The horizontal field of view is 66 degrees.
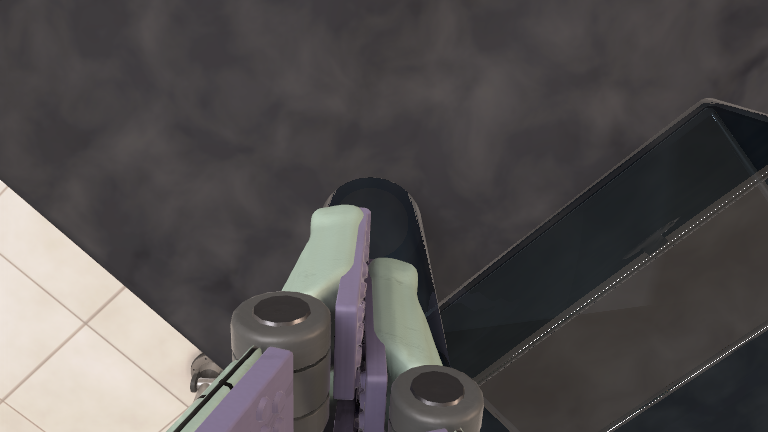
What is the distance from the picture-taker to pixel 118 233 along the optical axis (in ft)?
1.33

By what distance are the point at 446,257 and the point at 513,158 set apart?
0.272 ft

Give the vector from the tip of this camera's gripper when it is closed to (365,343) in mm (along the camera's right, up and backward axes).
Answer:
(1, 1, 23)

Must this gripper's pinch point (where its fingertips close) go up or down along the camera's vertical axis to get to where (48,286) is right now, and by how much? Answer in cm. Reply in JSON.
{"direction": "down", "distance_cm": 12.6}

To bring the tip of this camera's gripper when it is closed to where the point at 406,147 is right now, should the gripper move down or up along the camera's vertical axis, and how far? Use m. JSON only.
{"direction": "up", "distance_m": 0.069}

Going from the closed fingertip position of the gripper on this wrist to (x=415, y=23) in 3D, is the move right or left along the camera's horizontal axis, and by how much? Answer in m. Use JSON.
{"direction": "right", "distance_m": 0.024}

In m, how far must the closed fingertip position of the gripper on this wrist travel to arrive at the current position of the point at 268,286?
0.30

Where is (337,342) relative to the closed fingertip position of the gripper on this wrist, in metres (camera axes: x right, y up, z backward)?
(-0.003, 0.004, 0.036)

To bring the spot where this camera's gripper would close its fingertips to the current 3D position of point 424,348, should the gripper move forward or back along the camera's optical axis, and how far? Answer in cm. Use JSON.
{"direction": "back", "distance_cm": 2.3}

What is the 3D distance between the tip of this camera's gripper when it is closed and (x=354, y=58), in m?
0.27

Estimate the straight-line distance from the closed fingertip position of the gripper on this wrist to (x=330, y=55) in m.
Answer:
0.27

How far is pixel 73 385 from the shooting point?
1336mm

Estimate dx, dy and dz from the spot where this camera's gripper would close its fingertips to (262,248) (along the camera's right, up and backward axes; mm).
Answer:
(-80, 1, -280)

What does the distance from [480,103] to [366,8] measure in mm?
92

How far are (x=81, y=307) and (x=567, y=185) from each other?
3.893 ft

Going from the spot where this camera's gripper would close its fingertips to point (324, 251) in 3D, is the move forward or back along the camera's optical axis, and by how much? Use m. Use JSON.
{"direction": "back", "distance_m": 0.019}

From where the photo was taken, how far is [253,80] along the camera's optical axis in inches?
14.59

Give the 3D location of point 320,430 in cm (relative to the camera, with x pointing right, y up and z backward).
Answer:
(-1.0, -3.3, -9.2)

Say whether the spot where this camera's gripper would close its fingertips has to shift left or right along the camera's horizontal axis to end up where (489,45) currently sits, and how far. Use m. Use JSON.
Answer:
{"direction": "right", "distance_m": 0.070}

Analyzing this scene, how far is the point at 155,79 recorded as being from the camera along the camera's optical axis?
370mm
